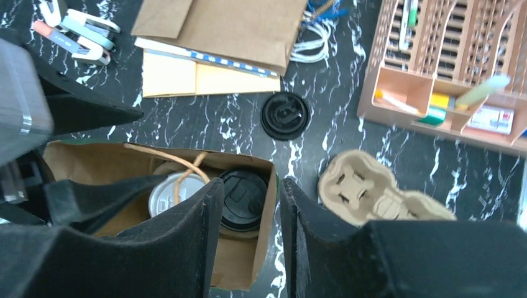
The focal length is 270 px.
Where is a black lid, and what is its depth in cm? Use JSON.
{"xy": [286, 115], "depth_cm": 47.5}
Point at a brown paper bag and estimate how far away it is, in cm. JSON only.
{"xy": [240, 30], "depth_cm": 47.7}
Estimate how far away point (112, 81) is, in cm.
53.3
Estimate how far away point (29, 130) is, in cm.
12.6
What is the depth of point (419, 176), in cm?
47.6
